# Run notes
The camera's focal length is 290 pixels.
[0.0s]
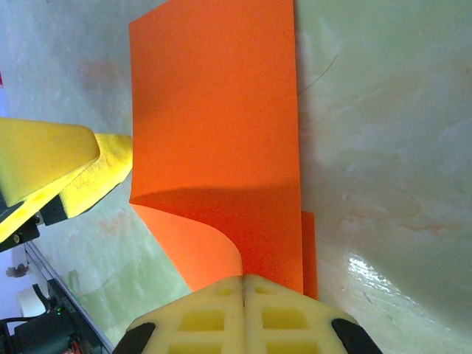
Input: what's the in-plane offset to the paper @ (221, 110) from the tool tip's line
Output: 0.009 m left; 0.045 m up.
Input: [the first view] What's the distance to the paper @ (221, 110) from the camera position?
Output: Roughly 0.131 m.
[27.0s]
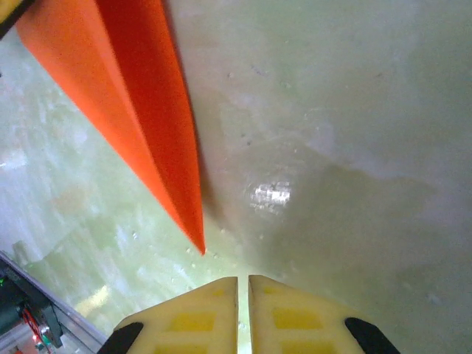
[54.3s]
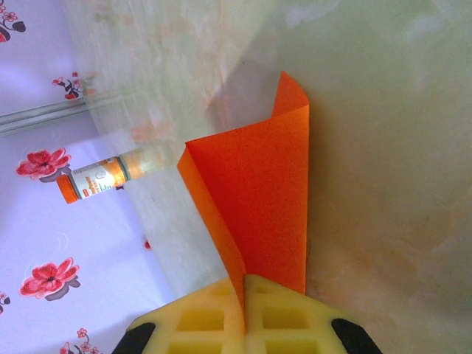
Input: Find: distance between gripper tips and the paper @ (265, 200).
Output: Roughly 0.031 m.
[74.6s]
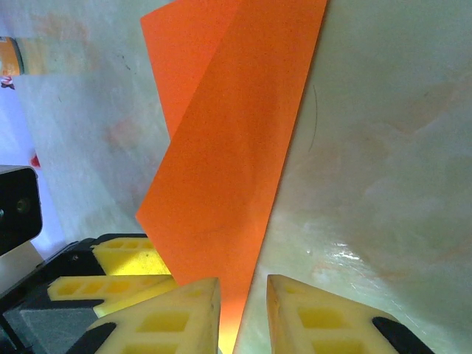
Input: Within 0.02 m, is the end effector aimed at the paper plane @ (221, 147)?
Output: Nope.
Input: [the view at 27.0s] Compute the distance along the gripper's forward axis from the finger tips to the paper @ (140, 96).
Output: Roughly 0.030 m.
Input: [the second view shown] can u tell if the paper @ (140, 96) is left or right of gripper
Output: Left.
